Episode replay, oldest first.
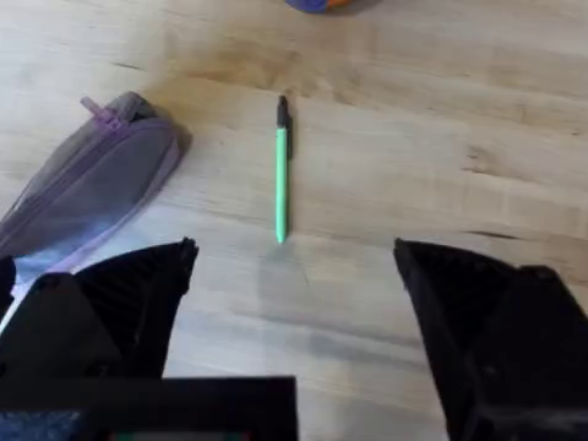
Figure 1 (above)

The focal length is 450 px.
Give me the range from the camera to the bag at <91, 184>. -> 14.3 inches
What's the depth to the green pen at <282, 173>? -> 17.4 inches
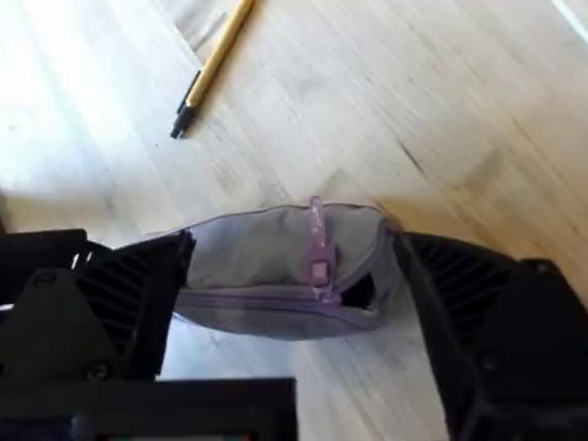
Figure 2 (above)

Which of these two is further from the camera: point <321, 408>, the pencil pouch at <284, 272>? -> point <321, 408>
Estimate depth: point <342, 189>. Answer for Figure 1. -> 17.6 inches
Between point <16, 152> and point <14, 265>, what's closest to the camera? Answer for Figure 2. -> point <14, 265>
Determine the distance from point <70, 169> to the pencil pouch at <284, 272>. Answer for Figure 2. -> 12.4 inches
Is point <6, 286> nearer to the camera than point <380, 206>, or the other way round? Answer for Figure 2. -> point <6, 286>
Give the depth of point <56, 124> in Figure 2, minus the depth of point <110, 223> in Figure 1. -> 2.8 inches
